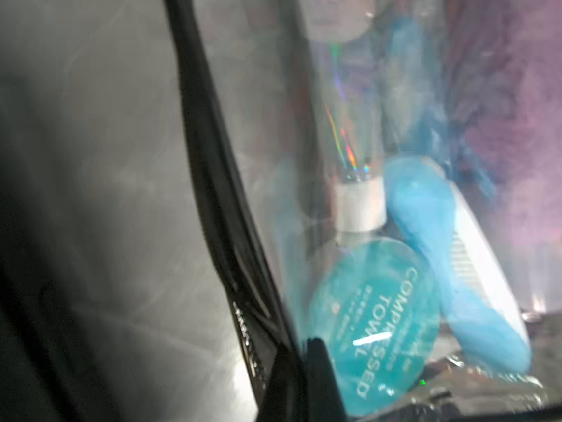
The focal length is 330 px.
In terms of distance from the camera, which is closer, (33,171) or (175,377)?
(33,171)

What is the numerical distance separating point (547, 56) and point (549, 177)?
47 mm

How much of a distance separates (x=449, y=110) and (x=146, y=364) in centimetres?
18.2

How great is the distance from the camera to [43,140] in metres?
0.150

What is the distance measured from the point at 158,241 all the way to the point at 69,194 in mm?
45

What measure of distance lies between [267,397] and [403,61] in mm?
116

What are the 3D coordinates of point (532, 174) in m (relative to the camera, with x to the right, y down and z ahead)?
(0.106, -0.015, 0.134)

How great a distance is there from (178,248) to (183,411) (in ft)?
0.275

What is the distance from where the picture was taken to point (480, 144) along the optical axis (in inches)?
5.19

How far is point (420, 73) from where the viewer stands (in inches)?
4.92

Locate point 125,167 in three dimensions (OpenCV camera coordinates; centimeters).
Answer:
(-7.0, -1.9, 15.2)

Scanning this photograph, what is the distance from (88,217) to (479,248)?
6.72 inches

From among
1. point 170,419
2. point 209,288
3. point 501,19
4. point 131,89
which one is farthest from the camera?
point 170,419

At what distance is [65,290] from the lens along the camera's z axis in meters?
0.170

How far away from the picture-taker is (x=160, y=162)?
150mm

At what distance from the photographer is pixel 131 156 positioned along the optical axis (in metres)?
0.150

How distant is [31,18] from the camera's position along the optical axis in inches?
5.37

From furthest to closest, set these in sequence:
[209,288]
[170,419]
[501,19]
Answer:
[170,419]
[209,288]
[501,19]

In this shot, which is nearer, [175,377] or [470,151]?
[470,151]

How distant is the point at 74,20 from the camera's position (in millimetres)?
136

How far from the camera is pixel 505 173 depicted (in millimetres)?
134

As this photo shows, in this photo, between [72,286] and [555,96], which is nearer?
[555,96]

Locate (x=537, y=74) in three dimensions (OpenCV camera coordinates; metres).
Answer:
(0.104, -0.052, 0.124)
